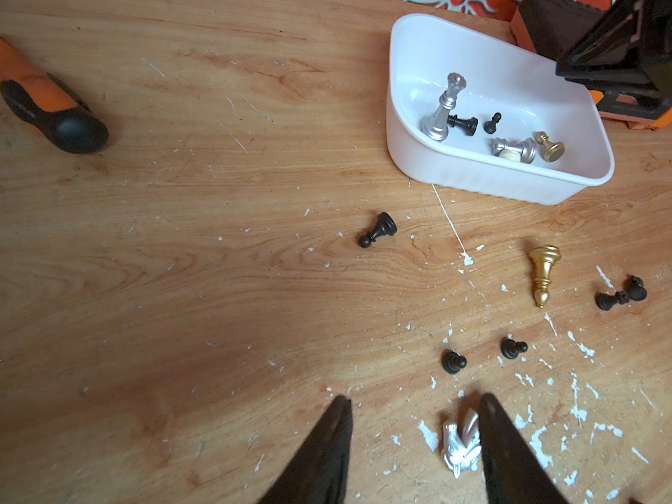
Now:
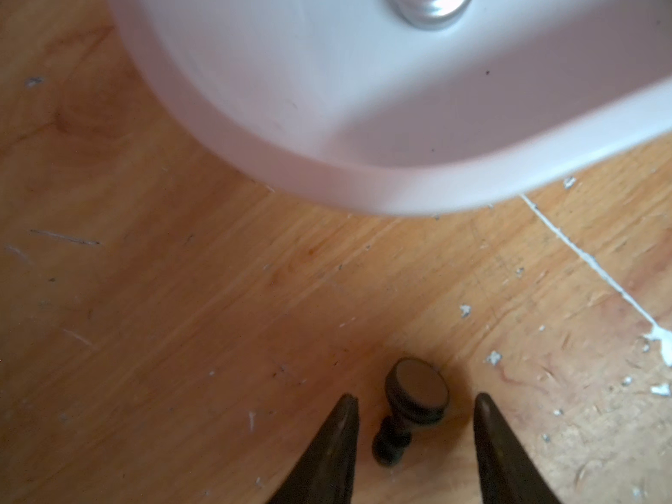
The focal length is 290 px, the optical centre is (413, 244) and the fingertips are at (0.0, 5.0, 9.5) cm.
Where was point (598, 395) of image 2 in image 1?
[442, 263]
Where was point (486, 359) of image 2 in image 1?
[409, 235]
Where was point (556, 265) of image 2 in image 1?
[441, 220]
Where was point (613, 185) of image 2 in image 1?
[465, 208]
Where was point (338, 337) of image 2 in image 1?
[359, 203]
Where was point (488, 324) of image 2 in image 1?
[413, 226]
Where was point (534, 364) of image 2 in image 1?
[424, 245]
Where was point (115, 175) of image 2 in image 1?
[294, 107]
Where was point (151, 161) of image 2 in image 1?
[313, 112]
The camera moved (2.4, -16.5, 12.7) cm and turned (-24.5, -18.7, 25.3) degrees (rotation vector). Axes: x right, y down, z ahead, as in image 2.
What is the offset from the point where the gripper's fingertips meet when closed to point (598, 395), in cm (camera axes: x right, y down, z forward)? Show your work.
In image 1: (442, 263)
Lens distortion: small
Without the rotation = (442, 263) rotated by (24.5, 18.7, -25.3) degrees = (525, 91)
Disparity in y = 91 − 395 = -304 px
Pixels from centre = 91 − 244 = -153 px
Depth = (focal length × move down − pixels from centre × move ahead) ÷ disparity = (290 × (-16.5) − (-153) × 12.7) ÷ (-304) = (-4785 − (-1943.1)) ÷ (-304) = -2841.9 ÷ (-304) = 9.3 cm
Right of the camera ≈ 6.0 cm
Down from the camera ≈ 4.6 cm
Offset = (right, down, depth) − fingertips = (6.0, 4.6, 9.3) − (0.0, 5.0, 9.5) = (6.0, -0.4, -0.2) cm
Between the fingers? no
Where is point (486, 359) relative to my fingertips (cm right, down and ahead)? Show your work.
In image 1: (409, 235)
Lens distortion: small
Without the rotation = (409, 235) rotated by (24.5, 18.7, -25.3) degrees = (475, 80)
Disparity in y = 80 − 359 = -279 px
Pixels from centre = 80 − 244 = -164 px
Depth = (focal length × move down − pixels from centre × move ahead) ÷ disparity = (290 × (-16.5) − (-164) × 12.7) ÷ (-279) = (-4785 − (-2082.8)) ÷ (-279) = -2702.2 ÷ (-279) = 9.7 cm
Right of the camera ≈ 2.4 cm
Down from the camera ≈ 3.6 cm
Offset = (right, down, depth) − fingertips = (2.4, 3.6, 9.7) − (0.0, 5.0, 9.5) = (2.4, -1.4, 0.2) cm
Between the fingers? maybe
